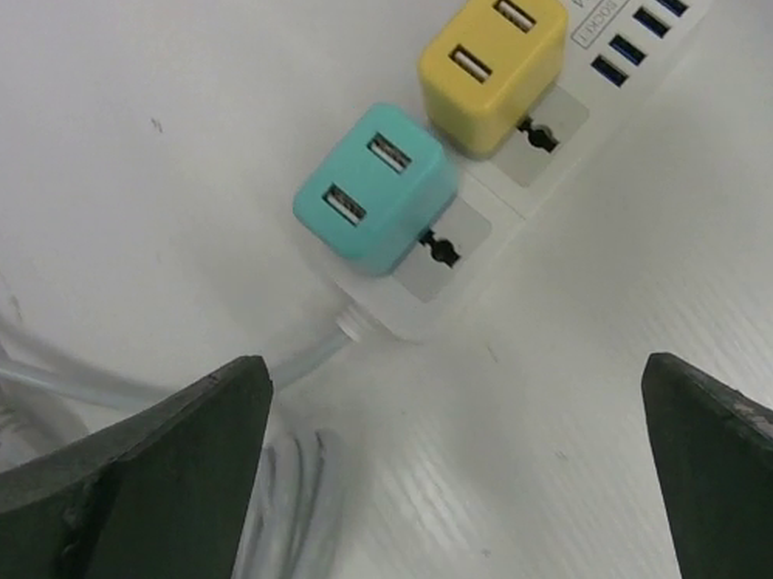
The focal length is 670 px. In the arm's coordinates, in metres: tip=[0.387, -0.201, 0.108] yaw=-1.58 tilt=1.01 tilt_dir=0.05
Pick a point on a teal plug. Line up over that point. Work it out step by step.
Teal plug: pixel (378, 189)
Spot straight below the gripper: (485, 368)
Offset right in the image ≈ -0.022 m
Offset up in the image ≈ 0.046 m
Image right, in the arm's axes = (cos(yaw), sin(yaw)) = (cos(-1.58), sin(-1.58)) = (-0.009, -1.000)
Image up, in the arm's axes = (-sin(yaw), cos(yaw)) = (1.000, -0.009)
Move = offset right × image right + offset up × image up = -0.022 × (-0.009, -1.000) + 0.046 × (1.000, -0.009) = (0.046, 0.022) m
Target = tip + move = (0.387, -0.201) + (0.046, 0.022) = (0.433, -0.179) m
Distance to move = √(0.046² + 0.022²) = 0.051 m
Already lined up (within 0.02 m)? 0.051 ≥ 0.02, so no
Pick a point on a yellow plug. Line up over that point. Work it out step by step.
Yellow plug: pixel (493, 58)
Spot straight below the gripper: (485, 368)
Offset right in the image ≈ 0.008 m
Offset up in the image ≈ 0.081 m
Image right, in the arm's axes = (cos(yaw), sin(yaw)) = (cos(-1.58), sin(-1.58)) = (-0.009, -1.000)
Image up, in the arm's axes = (-sin(yaw), cos(yaw)) = (1.000, -0.009)
Move = offset right × image right + offset up × image up = 0.008 × (-0.009, -1.000) + 0.081 × (1.000, -0.009) = (0.081, -0.009) m
Target = tip + move = (0.387, -0.201) + (0.081, -0.009) = (0.468, -0.210) m
Distance to move = √(0.081² + (-0.009)²) = 0.081 m
Already lined up (within 0.02 m)? 0.081 ≥ 0.02, so no
